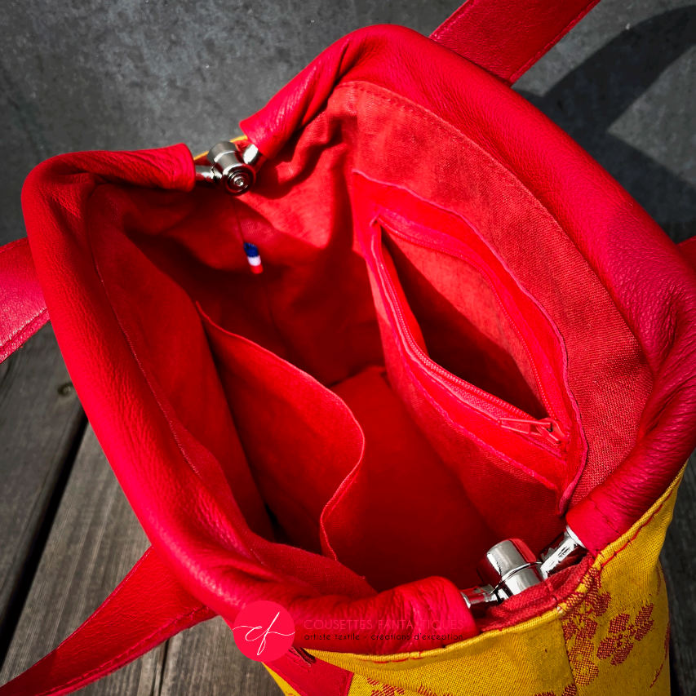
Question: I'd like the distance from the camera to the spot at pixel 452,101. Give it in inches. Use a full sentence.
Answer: The spot at pixel 452,101 appears at a camera distance of 14.5 inches.

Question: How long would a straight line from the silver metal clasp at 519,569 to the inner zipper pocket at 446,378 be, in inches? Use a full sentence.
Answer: The segment joining the silver metal clasp at 519,569 and the inner zipper pocket at 446,378 has a length of 4.1 inches.

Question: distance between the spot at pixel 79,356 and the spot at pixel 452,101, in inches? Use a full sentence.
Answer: The segment joining the spot at pixel 79,356 and the spot at pixel 452,101 has a length of 7.8 inches.

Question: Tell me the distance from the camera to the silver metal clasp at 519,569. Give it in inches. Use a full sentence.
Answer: From the lens, the silver metal clasp at 519,569 is about 12.1 inches away.

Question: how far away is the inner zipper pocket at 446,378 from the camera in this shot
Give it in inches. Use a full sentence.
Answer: The inner zipper pocket at 446,378 lies at roughly 15.0 inches from the camera.

